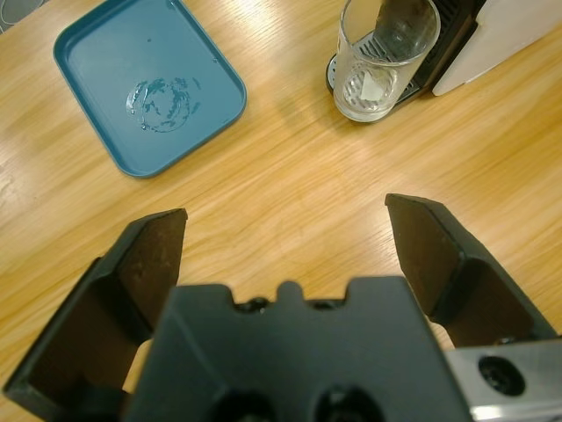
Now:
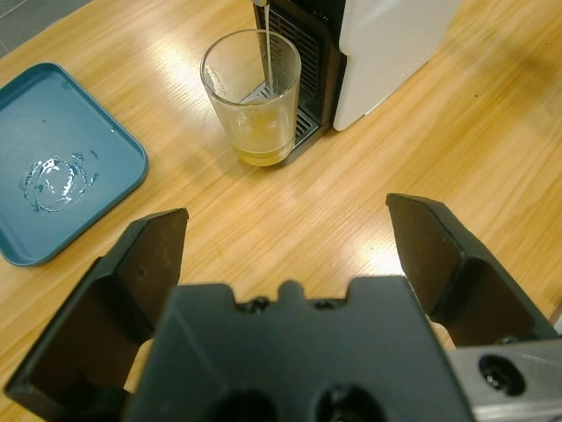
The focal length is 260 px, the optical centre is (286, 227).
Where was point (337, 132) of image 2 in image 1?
[433, 96]
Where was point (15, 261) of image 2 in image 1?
[126, 170]
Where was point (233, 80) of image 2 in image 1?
[352, 29]
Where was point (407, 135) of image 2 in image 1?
[503, 113]
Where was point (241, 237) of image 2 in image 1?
[321, 185]
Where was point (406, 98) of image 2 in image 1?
[511, 73]
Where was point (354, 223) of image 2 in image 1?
[429, 192]
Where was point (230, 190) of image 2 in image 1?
[317, 139]
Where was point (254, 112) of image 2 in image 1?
[379, 69]
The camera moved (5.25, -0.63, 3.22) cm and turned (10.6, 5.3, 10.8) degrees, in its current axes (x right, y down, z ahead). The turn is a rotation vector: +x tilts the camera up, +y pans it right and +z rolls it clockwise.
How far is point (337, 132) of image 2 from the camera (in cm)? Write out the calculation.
In image 1: (433, 96)
Lens distortion: small
With the camera's turn undone = (433, 96) rotated by (-10.6, -5.3, -10.8) degrees = (374, 136)
Parallax in x = 374 - 337 = 37 px
Pixels from centre = 374 - 286 = 88 px
Depth = (focal length * move right - pixels from centre * move ahead) / parallax = (260 * 5.25 - 88 * 3.22) / 37 = (1365 - 283.36) / 37 = 1081.64 / 37 = 29.2 cm
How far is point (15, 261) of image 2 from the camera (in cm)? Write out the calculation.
In image 1: (126, 170)
Lens distortion: too large to triangulate
Estimated depth ~ 24.6 cm
